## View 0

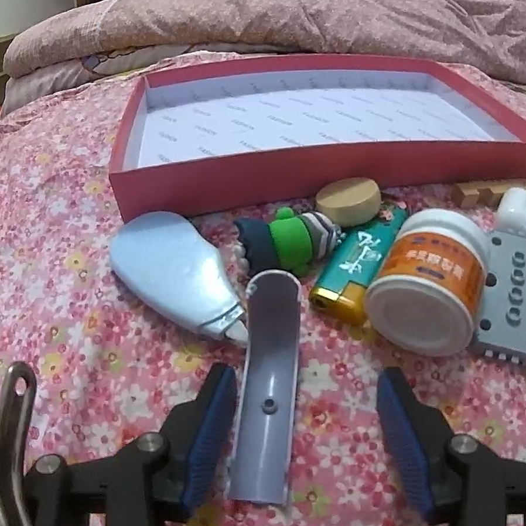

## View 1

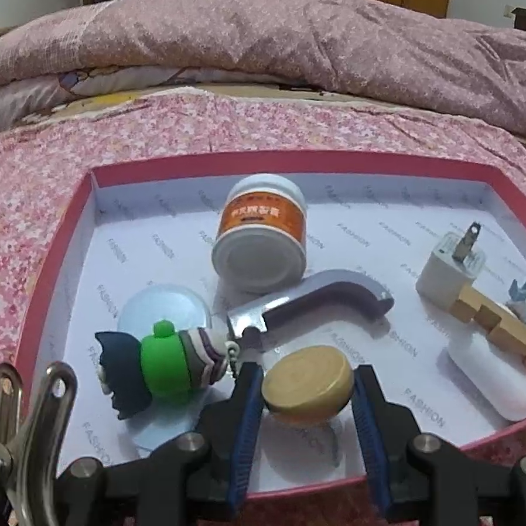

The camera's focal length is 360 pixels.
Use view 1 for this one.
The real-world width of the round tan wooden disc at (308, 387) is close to 2.9 cm.
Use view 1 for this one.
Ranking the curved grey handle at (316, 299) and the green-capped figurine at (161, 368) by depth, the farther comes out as the curved grey handle.
